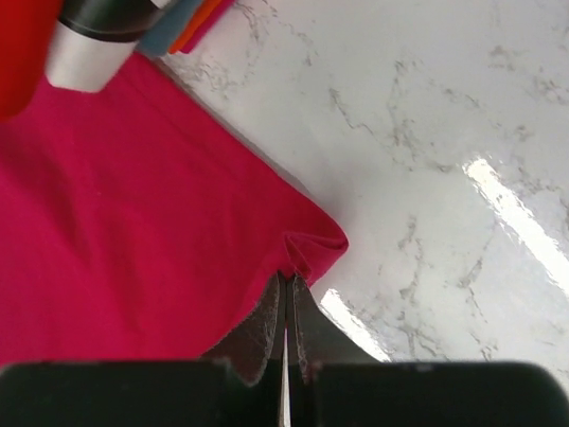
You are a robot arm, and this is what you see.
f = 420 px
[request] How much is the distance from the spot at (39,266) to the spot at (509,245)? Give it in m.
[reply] 0.27 m
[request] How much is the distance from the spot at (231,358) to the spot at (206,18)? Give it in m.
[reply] 0.16 m
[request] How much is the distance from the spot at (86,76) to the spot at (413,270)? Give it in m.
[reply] 0.16 m
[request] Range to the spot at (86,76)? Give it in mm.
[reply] Depth: 149 mm.
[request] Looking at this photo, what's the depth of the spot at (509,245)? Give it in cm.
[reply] Close to 18 cm.
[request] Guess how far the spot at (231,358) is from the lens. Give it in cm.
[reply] That's 8 cm.
